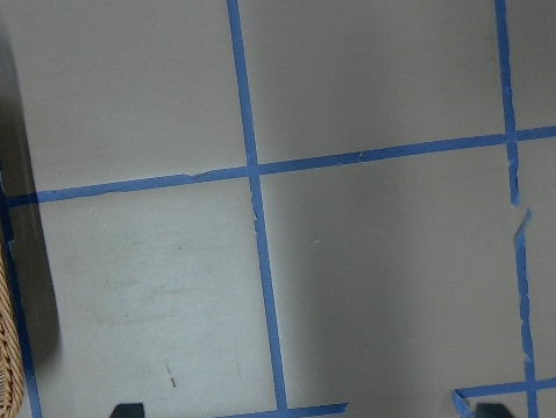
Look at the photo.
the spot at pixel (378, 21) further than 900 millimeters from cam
Nope.

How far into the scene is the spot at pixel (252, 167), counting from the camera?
504 millimeters.

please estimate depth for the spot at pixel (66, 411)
517 millimeters.

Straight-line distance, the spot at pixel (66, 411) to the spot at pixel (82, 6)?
385 millimeters.

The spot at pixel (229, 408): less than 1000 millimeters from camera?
Yep.

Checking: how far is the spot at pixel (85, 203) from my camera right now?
504 millimeters.

